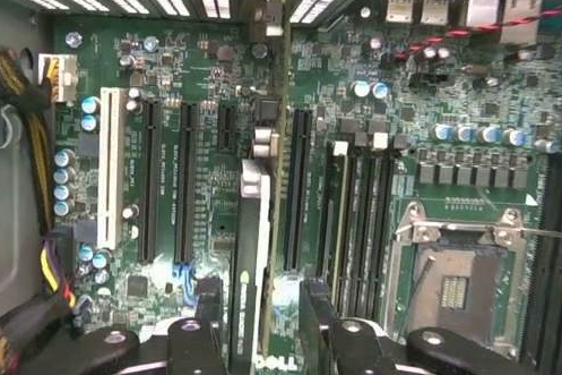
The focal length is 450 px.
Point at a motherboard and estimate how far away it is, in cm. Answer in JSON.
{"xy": [266, 197], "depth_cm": 17.3}
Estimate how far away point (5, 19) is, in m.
0.20
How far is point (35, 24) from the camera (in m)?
0.23
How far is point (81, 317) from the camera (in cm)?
25.6
